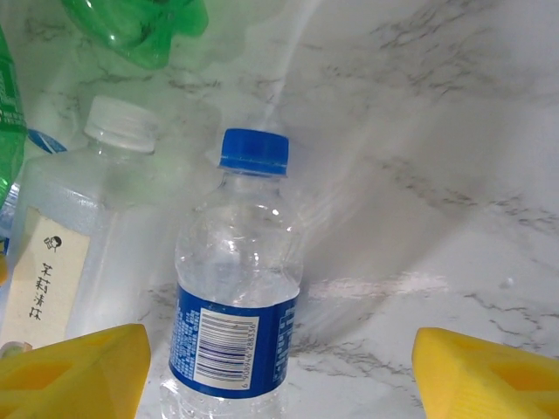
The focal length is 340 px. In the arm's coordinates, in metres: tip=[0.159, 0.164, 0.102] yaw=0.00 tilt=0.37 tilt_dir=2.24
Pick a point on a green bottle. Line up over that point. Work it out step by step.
Green bottle: pixel (141, 26)
Where the gripper would land: (323, 256)
Offset right in the image ≈ -0.071 m
Offset up in the image ≈ 0.105 m
Image right, in the arm's axes = (cos(yaw), sin(yaw)) = (cos(0.00), sin(0.00)) = (1.000, 0.000)
Image up, in the arm's axes = (-sin(yaw), cos(yaw)) = (0.000, 1.000)
Move = offset right × image right + offset up × image up = -0.071 × (1.000, 0.000) + 0.105 × (0.000, 1.000) = (-0.071, 0.105) m
Goal = tip + move = (0.159, 0.164) + (-0.071, 0.105) = (0.088, 0.269) m
Length of the move = √((-0.071)² + 0.105²) = 0.127 m
Lined up before the move (within 0.02 m)? 0.127 ≥ 0.02, so no
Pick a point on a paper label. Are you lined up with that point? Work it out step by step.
Paper label: pixel (47, 281)
Where the gripper would land: (323, 256)
Offset right in the image ≈ -0.116 m
Offset up in the image ≈ -0.003 m
Image right, in the arm's axes = (cos(yaw), sin(yaw)) = (cos(0.00), sin(0.00)) = (1.000, 0.000)
Image up, in the arm's axes = (-sin(yaw), cos(yaw)) = (0.000, 1.000)
Move = offset right × image right + offset up × image up = -0.116 × (1.000, 0.000) + (-0.003) × (0.000, 1.000) = (-0.116, -0.003) m
Goal = tip + move = (0.159, 0.164) + (-0.116, -0.003) = (0.043, 0.161) m
Length of the move = √((-0.116)² + (-0.003)²) = 0.116 m
Lined up (within 0.02 m)? 0.116 ≥ 0.02, so no
